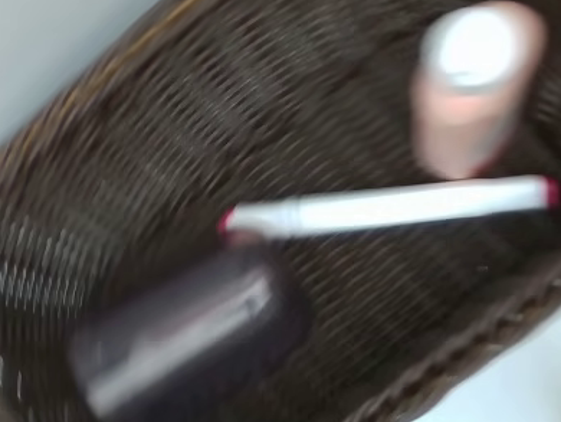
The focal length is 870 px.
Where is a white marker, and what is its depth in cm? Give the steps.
Position in the image: (393, 206)
Endpoints: (223, 225), (557, 191)
Size in the image = sqrt((557 - 223)**2 + (225 - 191)**2) = 336 px
Actual size ~ 15.5 cm
Distance = focal length * actual size / size in the image = 870 * 15.5 / 336 = 40.1 cm
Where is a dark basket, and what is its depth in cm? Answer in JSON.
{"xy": [404, 389], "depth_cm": 32.3}
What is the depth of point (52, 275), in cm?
42.6
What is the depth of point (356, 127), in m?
0.43
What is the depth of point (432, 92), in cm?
32.0
